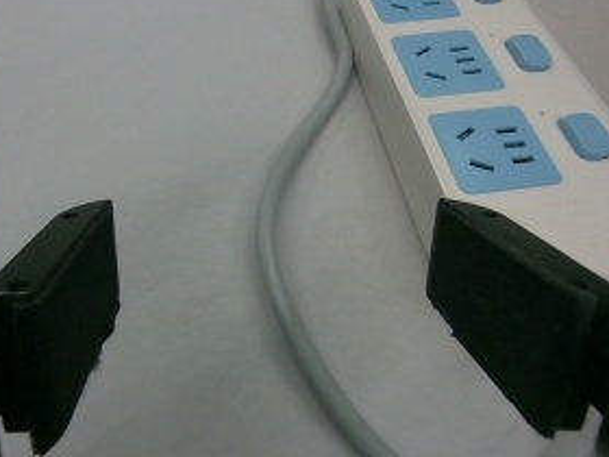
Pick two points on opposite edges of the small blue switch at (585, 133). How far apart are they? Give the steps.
True size ≈ 1.8 cm
Endpoints: (573, 113), (601, 158)
Apparent size = √((601 - 573)² + (158 - 113)²) = 53 px
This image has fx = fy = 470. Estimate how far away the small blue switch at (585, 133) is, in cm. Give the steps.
Distance = focal length · true size / apparent size = 470 · 1.8 / 53 = 16.0 cm
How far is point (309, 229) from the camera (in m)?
0.176
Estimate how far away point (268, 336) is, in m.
0.154
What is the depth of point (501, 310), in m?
0.079
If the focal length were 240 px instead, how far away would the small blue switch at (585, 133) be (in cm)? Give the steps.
Distance = focal length · true size / apparent size = 240 · 1.8 / 53 = 8.2 cm
